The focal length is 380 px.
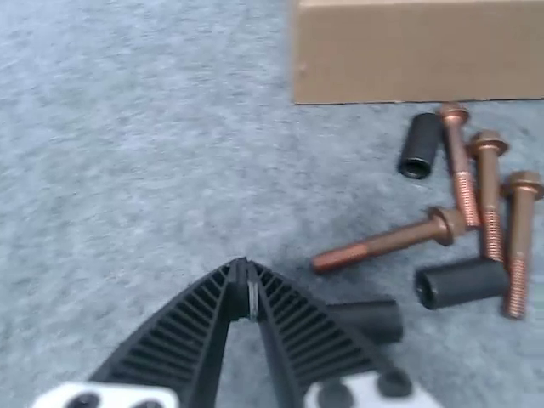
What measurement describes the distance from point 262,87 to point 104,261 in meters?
0.142

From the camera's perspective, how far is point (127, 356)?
3.30 inches

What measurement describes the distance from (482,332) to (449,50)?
0.143 meters

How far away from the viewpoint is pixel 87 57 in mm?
265

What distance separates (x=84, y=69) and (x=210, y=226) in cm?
15.1

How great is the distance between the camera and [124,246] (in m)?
0.195

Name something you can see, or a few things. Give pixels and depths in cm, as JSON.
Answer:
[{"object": "black sleeve", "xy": [367, 317], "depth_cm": 16.0}, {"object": "bolts", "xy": [489, 195], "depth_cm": 19.5}, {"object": "box wall", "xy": [416, 51], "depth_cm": 20.6}]

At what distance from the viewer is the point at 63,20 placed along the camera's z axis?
0.285 metres

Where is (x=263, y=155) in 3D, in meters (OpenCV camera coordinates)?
(-0.004, -0.028, 0.222)

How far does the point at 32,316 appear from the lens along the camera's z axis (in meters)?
0.178

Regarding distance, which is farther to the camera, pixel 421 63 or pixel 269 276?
pixel 421 63

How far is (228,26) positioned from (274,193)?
0.146 m

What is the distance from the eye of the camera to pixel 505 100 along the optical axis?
0.240 metres

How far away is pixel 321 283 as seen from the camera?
0.184m

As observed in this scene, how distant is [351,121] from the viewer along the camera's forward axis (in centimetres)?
23.4

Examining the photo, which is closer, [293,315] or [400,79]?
[293,315]

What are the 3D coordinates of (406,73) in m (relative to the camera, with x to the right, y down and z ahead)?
(0.077, -0.074, 0.219)

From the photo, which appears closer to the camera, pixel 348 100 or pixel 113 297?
pixel 113 297
